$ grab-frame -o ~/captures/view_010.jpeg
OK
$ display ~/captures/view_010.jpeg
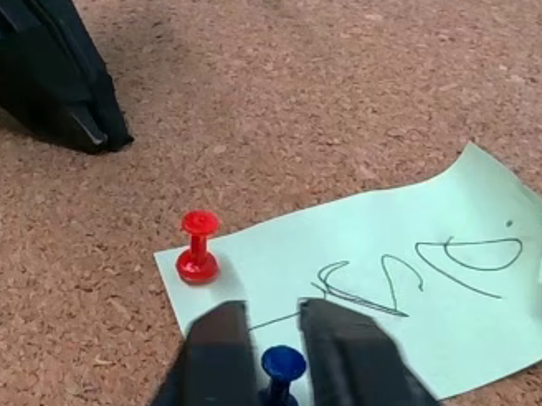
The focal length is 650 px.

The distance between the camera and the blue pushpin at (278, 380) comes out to 4 inches.
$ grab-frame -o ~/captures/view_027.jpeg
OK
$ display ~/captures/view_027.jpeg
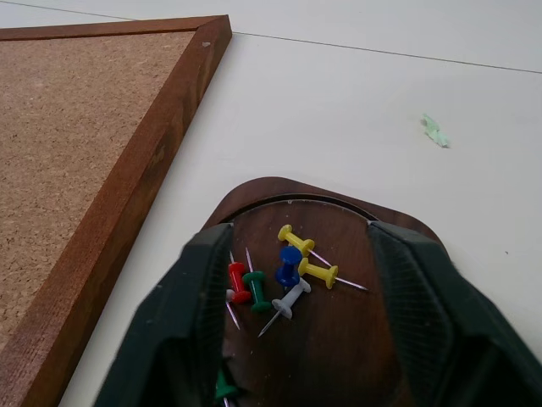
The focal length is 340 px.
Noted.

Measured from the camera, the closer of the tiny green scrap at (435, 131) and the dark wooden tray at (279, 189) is the dark wooden tray.
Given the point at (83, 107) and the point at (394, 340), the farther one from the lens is the point at (83, 107).
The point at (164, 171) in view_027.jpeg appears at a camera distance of 7 inches.
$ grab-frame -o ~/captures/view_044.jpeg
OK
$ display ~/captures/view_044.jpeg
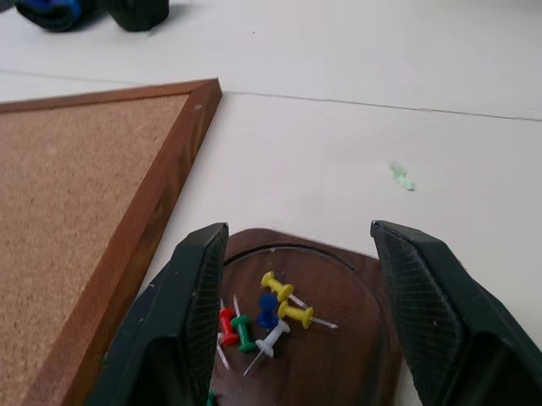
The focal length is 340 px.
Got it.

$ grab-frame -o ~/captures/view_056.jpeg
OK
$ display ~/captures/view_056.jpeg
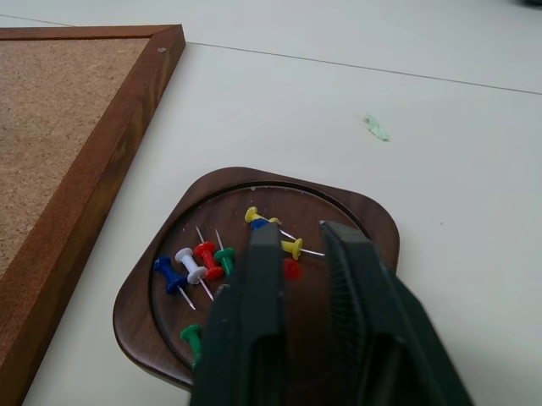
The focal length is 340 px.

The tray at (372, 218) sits 5 inches from the camera.
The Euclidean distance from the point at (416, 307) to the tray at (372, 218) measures 3 inches.
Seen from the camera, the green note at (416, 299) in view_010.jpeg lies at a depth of 5 inches.
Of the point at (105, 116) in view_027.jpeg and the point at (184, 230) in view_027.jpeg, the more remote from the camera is the point at (105, 116) in view_027.jpeg.
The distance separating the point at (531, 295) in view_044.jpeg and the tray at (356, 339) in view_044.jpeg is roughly 3 inches.
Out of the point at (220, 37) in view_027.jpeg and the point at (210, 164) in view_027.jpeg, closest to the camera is the point at (210, 164) in view_027.jpeg.
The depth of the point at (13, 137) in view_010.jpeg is 7 inches.
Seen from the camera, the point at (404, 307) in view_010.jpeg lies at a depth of 5 inches.
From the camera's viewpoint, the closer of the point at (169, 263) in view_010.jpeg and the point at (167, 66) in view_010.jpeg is the point at (169, 263) in view_010.jpeg.
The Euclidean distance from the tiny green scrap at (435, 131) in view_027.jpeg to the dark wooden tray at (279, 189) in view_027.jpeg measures 4 inches.
